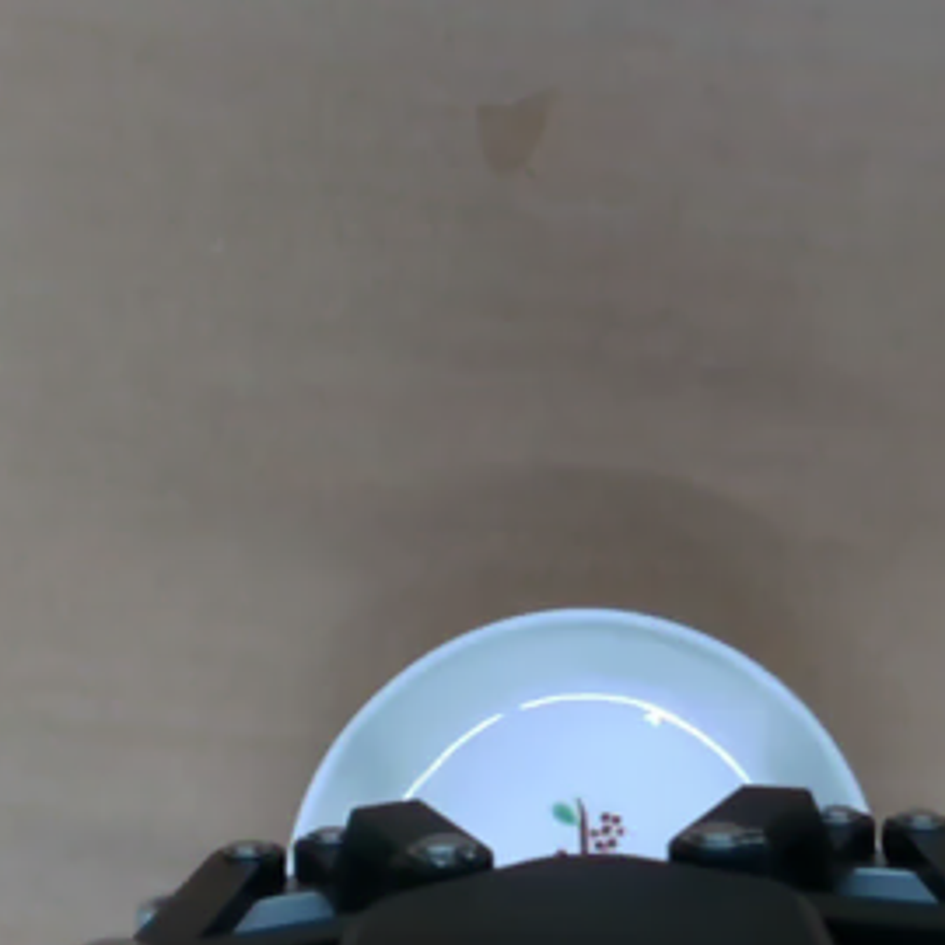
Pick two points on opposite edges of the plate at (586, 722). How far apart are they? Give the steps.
True span ≈ 8.3 cm
Edges: (333, 746), (816, 723)
Apparent span = √((816 - 333)² + (746 - 723)²) = 484 px
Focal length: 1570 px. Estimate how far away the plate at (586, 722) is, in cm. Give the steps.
Distance from the camera = focal length · true span / apparent span = 1570 · 8.3 / 484 = 26.9 cm
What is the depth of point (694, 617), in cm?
28.5
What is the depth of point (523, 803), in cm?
28.4
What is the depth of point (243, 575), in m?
0.287
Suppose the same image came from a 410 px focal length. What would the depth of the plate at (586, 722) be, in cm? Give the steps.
Distance from the camera = focal length · true span / apparent span = 410 · 8.3 / 484 = 7.0 cm
